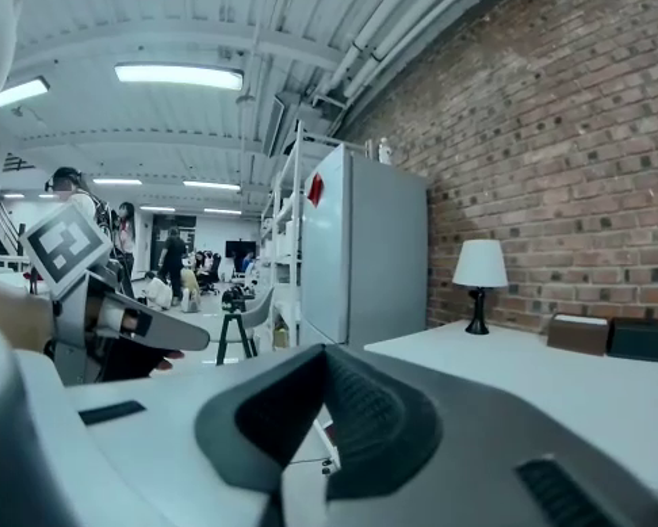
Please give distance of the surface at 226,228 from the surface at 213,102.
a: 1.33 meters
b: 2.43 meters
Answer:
b
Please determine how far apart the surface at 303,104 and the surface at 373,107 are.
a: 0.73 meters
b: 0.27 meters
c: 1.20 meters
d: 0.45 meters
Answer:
a
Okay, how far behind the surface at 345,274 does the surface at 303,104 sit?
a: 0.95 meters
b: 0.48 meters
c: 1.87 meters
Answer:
a
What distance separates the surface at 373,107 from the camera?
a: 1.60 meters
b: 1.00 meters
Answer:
a
